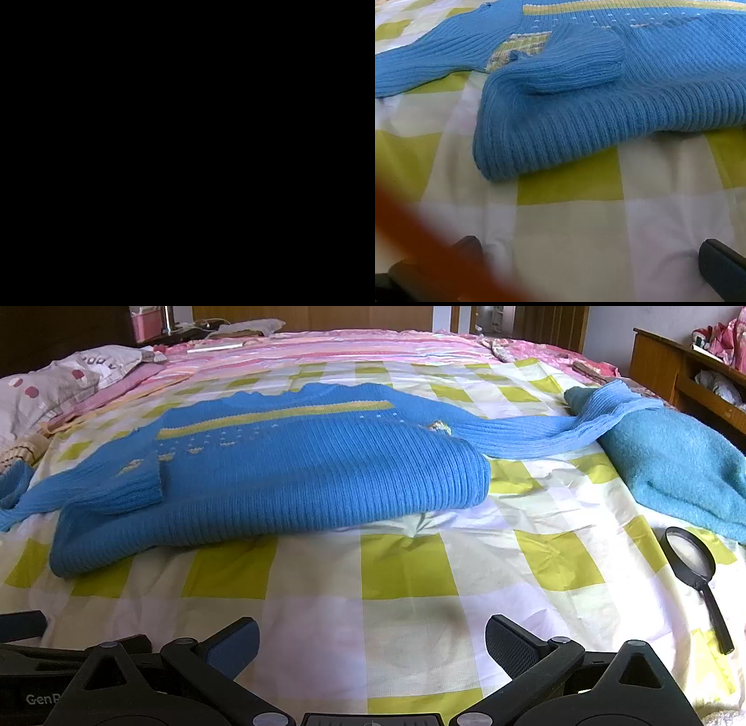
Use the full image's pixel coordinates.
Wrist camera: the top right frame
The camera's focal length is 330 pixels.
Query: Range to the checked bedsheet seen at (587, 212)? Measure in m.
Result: Roughly 0.164 m.
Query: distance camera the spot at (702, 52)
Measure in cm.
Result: Maybe 24.2 cm.
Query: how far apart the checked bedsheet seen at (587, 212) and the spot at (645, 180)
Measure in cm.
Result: Somewhere around 3.7 cm.
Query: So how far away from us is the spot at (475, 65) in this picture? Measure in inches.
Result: Around 10.4 in.
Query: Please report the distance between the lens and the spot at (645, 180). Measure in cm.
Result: Maybe 17.5 cm.
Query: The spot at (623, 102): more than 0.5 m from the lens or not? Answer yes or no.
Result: no
